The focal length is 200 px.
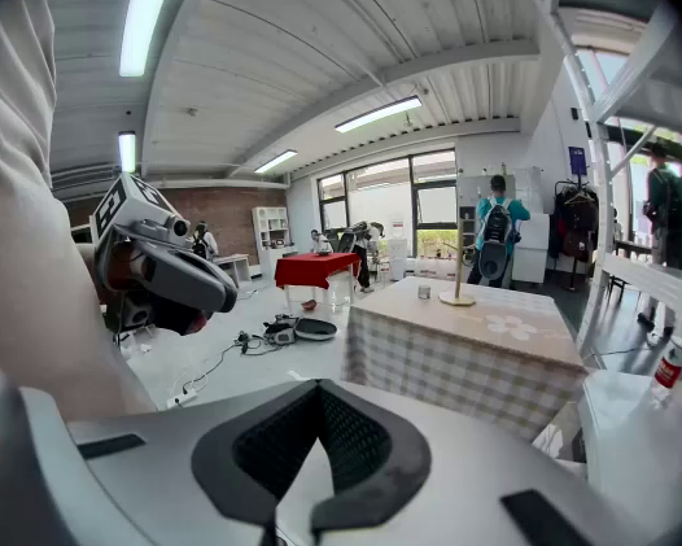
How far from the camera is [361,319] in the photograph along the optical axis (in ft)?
2.66

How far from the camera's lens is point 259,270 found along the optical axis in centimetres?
509.5

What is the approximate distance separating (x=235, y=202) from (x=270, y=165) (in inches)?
61.74

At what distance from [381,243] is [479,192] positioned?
6.879ft

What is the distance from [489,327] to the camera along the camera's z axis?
0.56 metres

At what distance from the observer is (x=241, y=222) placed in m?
4.71

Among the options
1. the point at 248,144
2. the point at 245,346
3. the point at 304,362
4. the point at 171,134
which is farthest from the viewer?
the point at 248,144

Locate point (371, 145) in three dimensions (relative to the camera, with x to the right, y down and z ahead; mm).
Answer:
(696, -2771, 3922)

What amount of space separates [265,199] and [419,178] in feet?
13.20

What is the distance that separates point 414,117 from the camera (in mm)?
2859

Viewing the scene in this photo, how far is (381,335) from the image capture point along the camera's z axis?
75.0 centimetres

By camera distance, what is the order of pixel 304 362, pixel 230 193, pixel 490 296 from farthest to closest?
pixel 230 193 > pixel 304 362 > pixel 490 296

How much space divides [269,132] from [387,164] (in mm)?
2583

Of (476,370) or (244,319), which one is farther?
(244,319)

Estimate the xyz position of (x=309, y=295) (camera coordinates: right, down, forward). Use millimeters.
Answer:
(-546, 378, 3329)

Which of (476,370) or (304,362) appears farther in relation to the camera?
(304,362)

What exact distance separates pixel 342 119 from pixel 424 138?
5.159ft

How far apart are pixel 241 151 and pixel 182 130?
1.42m

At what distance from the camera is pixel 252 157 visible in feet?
11.32

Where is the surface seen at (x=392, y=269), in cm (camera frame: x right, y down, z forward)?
(103.8, -8.5, 394.5)

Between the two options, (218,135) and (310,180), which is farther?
(310,180)

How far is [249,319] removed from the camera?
8.199 ft

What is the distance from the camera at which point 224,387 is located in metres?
1.25
